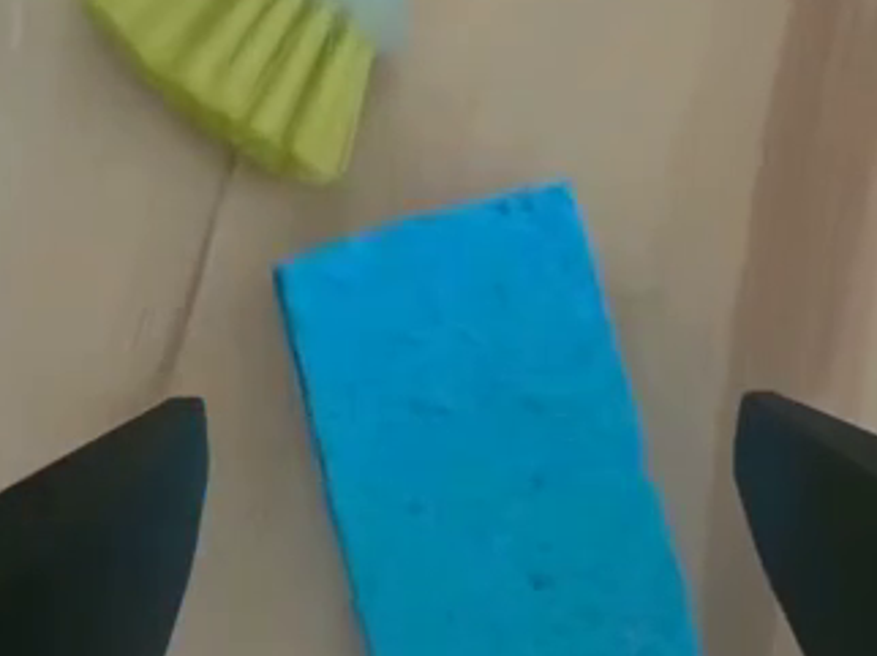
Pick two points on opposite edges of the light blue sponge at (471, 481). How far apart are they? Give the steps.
Actual span ≈ 6.1 cm
Edges: (334, 516), (640, 439)
Apparent span = √((640 − 334)² + (516 − 439)²) = 316 px
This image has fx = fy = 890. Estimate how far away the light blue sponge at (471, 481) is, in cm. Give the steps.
Distance = focal length × actual span ÷ apparent span = 890 × 6.1 ÷ 316 = 17.2 cm
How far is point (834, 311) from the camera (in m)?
0.20
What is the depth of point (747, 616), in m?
0.19
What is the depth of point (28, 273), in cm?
17.6
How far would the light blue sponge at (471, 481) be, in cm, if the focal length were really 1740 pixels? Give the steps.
Distance = focal length × actual span ÷ apparent span = 1740 × 6.1 ÷ 316 = 33.6 cm
